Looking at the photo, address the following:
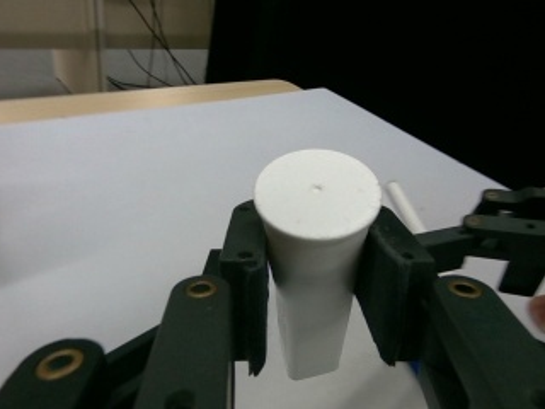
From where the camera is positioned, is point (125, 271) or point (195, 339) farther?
point (125, 271)

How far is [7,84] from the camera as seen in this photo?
179.1 cm

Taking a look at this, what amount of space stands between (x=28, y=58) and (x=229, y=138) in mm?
2238

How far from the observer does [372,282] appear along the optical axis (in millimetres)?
86

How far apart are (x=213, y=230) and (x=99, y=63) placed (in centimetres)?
154.7

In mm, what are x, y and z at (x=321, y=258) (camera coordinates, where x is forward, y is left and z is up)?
(82, -11, -12)

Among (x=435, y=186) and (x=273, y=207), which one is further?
(x=435, y=186)

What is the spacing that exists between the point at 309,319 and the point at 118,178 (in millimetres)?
255

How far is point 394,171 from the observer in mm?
431

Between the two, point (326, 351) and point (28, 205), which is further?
point (28, 205)

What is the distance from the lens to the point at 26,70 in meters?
1.955

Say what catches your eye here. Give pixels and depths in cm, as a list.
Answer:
- round flat cap (315,205): 8.2 cm

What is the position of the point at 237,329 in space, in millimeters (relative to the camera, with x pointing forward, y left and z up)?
(79, 7, -27)

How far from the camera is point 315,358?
129mm

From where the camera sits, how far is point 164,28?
63.09 inches

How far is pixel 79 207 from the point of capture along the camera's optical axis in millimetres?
273

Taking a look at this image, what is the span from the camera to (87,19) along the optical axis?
1.424 metres

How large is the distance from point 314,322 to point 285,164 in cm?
4.7
